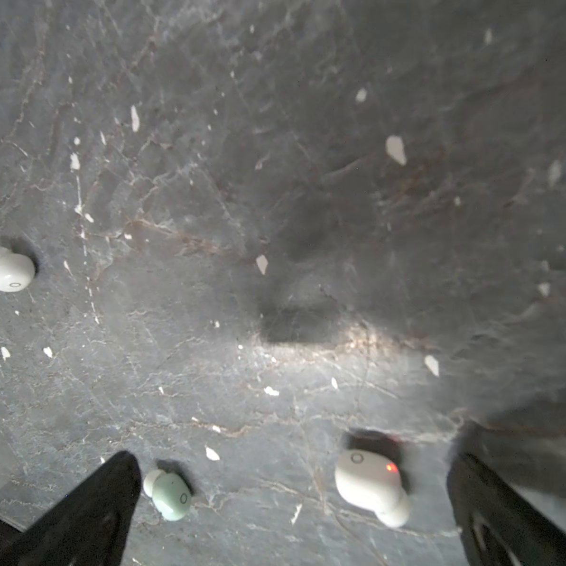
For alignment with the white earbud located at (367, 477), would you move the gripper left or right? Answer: Right.
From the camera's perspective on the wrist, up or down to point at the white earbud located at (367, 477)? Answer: Down.
